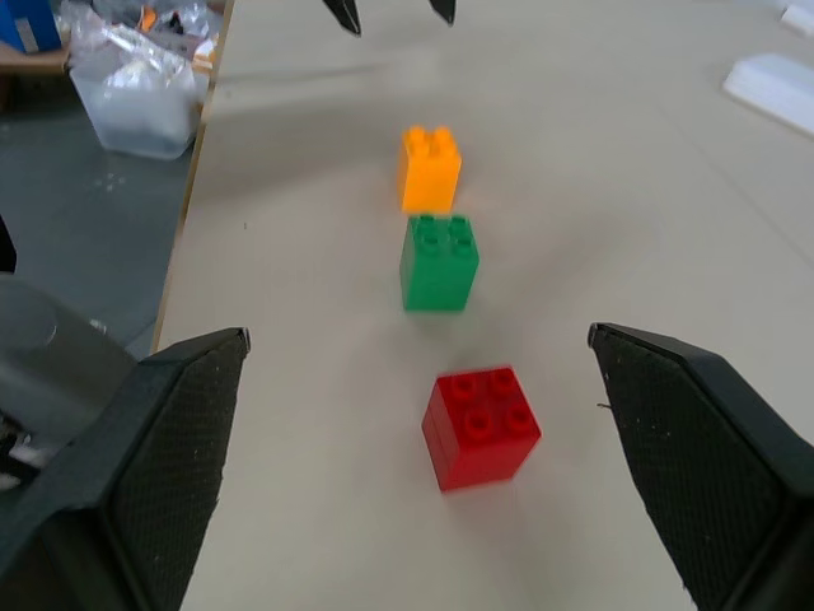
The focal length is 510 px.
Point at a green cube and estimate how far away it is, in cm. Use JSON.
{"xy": [439, 255], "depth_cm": 23.1}
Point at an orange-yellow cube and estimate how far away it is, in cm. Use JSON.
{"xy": [430, 158], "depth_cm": 28.1}
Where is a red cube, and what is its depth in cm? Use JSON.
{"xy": [481, 432], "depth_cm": 17.1}
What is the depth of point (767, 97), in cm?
48.1
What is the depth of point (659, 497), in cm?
7.9
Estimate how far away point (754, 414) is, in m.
0.065
